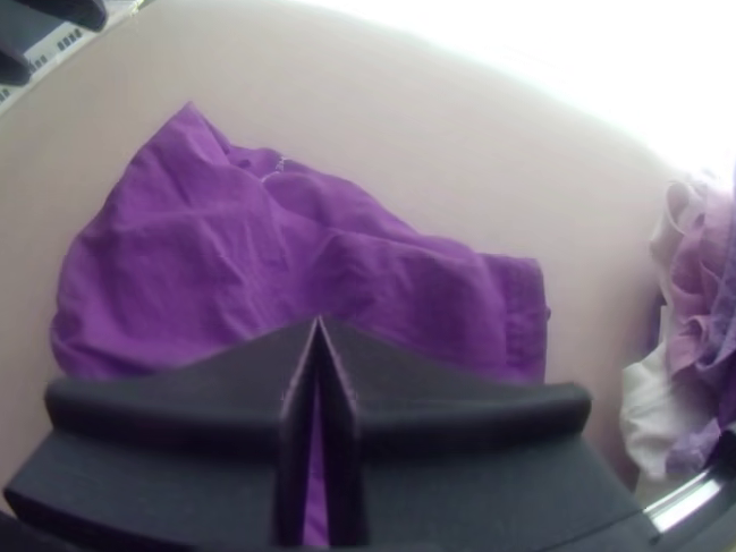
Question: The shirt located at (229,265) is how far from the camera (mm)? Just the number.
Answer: 193

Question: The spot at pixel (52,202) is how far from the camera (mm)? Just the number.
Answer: 333

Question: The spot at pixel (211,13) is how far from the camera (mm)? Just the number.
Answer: 497

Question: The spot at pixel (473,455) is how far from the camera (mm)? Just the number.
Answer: 42

